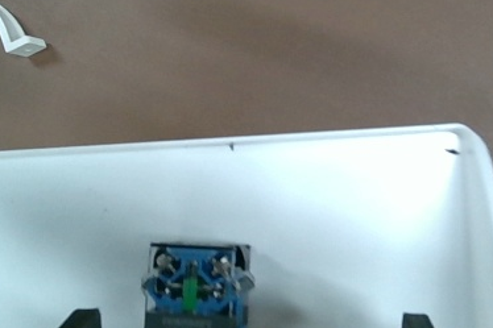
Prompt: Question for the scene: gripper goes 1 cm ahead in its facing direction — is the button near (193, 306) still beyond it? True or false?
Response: true

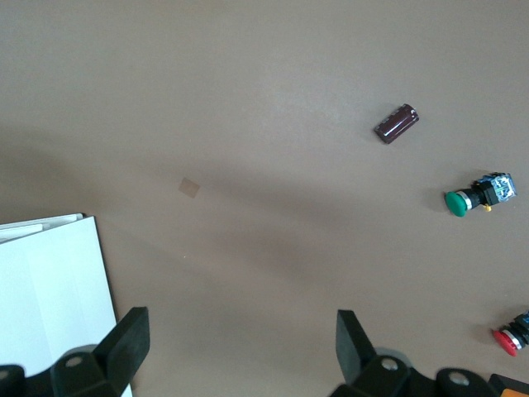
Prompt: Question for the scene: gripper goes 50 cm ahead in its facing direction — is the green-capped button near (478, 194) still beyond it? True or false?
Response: false

